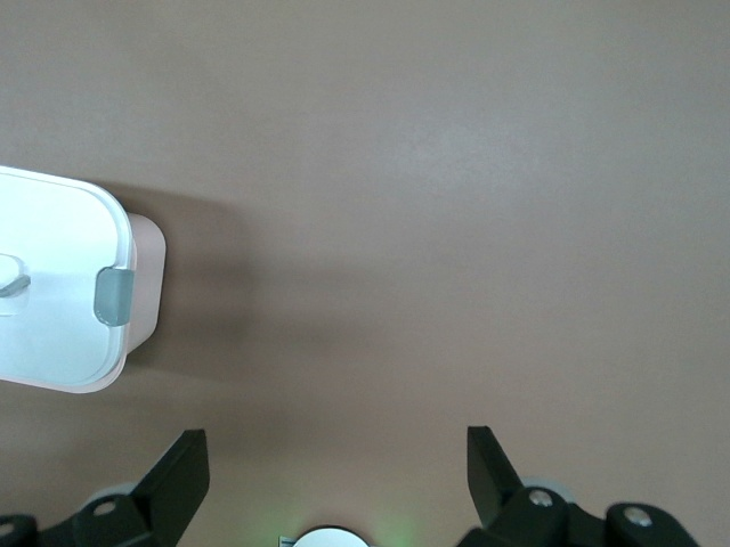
Is the lid at pixel (46, 296) farther from the camera than the pale tub wall at pixel (148, 291)?
=> no
At what distance from the camera does pixel (285, 38) appear?
=> 0.596 m
Given pixel (533, 407) and pixel (123, 275), return the one farther from the camera.
=> pixel (533, 407)
Quick one: depth of pixel (33, 307)?
=> 0.503 m
Guess how far pixel (330, 274) is from the lens.
=> 0.646 m
How far does pixel (318, 271) lie from the point of view of this shot?
=> 0.646 m
